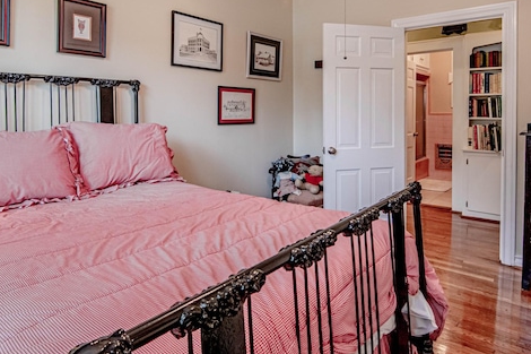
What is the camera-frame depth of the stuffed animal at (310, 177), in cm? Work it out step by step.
Edges: (314, 164), (314, 194)
Actual size across the line of sight: about 29.4 cm
Apparent size = 194 - 164 = 30 px
Focal length: about 360 px
Depth = focal length * actual size / apparent size = 360 * 29.4 / 30 = 352.8 cm
